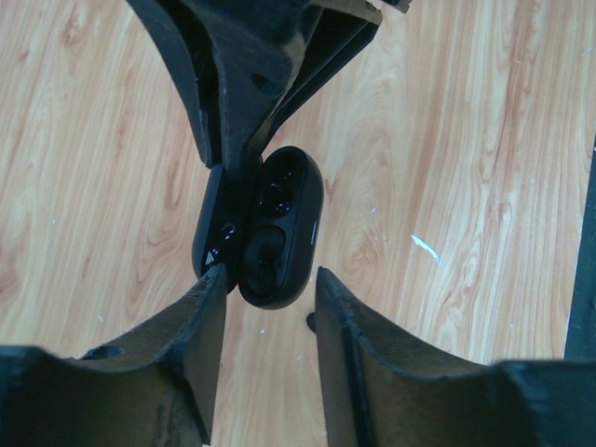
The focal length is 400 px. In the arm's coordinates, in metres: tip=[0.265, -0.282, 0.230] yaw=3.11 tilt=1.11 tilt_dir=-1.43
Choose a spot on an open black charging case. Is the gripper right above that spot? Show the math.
Open black charging case: pixel (275, 233)
Spot straight below the gripper: (274, 275)
Gap right in the image ≈ 0.000 m
Gap up in the image ≈ 0.017 m
Image right, in the arm's axes = (cos(yaw), sin(yaw)) = (cos(3.11), sin(3.11)) = (-1.000, 0.032)
Image up, in the arm's axes = (-sin(yaw), cos(yaw)) = (-0.032, -1.000)
Move = gap right × image right + gap up × image up = 0.000 × (-1.000, 0.032) + 0.017 × (-0.032, -1.000) = (-0.001, -0.017) m
Goal = tip + move = (0.265, -0.282) + (-0.001, -0.017) = (0.264, -0.299) m
Distance to move = √((-0.001)² + (-0.017)²) = 0.017 m
Lined up (within 0.02 m)? 0.017 < 0.02, so yes
